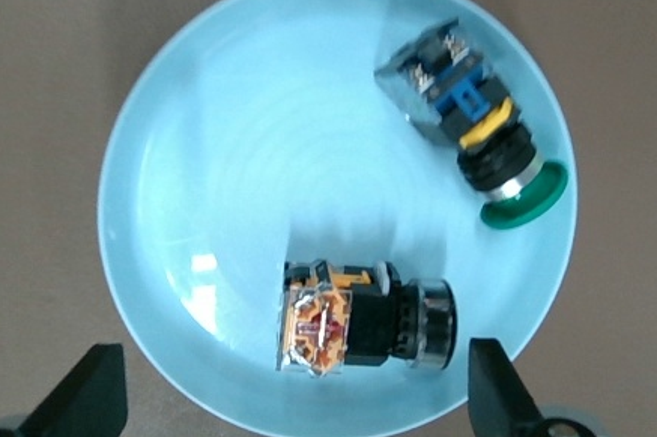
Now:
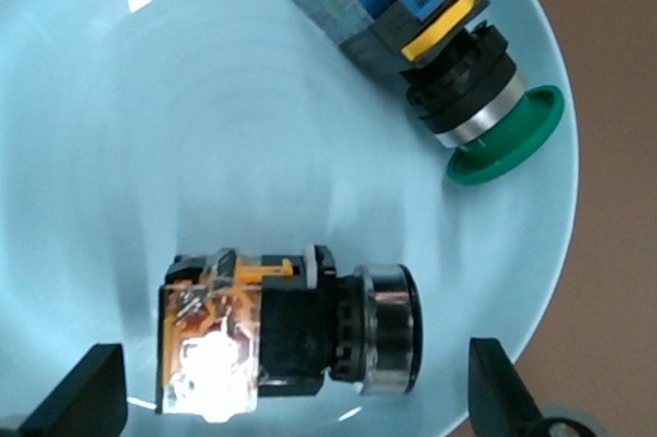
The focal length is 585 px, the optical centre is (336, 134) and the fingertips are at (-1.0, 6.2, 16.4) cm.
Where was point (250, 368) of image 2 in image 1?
[340, 345]
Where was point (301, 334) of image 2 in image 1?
[376, 324]
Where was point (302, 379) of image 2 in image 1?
[374, 354]
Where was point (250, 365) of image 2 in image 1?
[340, 343]
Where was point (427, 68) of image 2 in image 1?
[476, 155]
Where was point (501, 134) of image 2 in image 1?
[522, 197]
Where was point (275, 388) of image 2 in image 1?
[356, 359]
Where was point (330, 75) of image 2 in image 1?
[402, 142]
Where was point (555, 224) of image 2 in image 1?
[555, 260]
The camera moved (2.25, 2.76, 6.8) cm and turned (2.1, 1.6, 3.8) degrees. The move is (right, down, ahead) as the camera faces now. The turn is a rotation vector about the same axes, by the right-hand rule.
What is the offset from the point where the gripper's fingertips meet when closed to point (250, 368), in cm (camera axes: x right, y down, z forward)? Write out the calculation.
Same point in image 1: (340, 345)
Lens distortion: small
Corrected for the turn = (340, 345) rotated by (-2.1, -1.6, -3.8) degrees = (339, 369)
Parallax in x = 339 - 250 = 89 px
Pixels from centre = 339 - 336 = 3 px
Depth = (focal length * move right - pixels from centre * move ahead) / parallax = (585 * 2.25 - 3 * 6.8) / 89 = (1316.25 - 20.4) / 89 = 1295.85 / 89 = 14.6 cm
Right of the camera = (x - centre x) * depth / focal length = (250 - 336) * 14.6 / 585 = -2.1 cm
Down from the camera = (y - centre y) * depth / focal length = (368 - 134) * 14.6 / 585 = 5.8 cm
From the fingertips = (right, down, depth) - fingertips = (-2.1, 5.8, 14.6) - (-1.0, 6.2, 16.4) = (-1.1, -0.4, -1.8) cm
Between the fingers? yes
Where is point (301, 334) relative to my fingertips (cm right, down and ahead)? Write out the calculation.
Same point in image 1: (376, 324)
Lens distortion: small
Corrected for the turn = (376, 324) rotated by (-2.1, -1.6, -3.8) degrees = (373, 345)
Parallax in x = 373 - 301 = 72 px
Pixels from centre = 373 - 336 = 37 px
Depth = (focal length * move right - pixels from centre * move ahead) / parallax = (585 * 2.25 - 37 * 6.8) / 72 = (1316.25 - 251.6) / 72 = 1064.65 / 72 = 14.8 cm
Right of the camera = (x - centre x) * depth / focal length = (301 - 336) * 14.8 / 585 = -0.9 cm
Down from the camera = (y - centre y) * depth / focal length = (334 - 134) * 14.8 / 585 = 5.1 cm
From the fingertips = (right, down, depth) - fingertips = (-0.9, 5.1, 14.8) - (-1.0, 6.2, 16.4) = (0.1, -1.1, -1.6) cm
Between the fingers? maybe
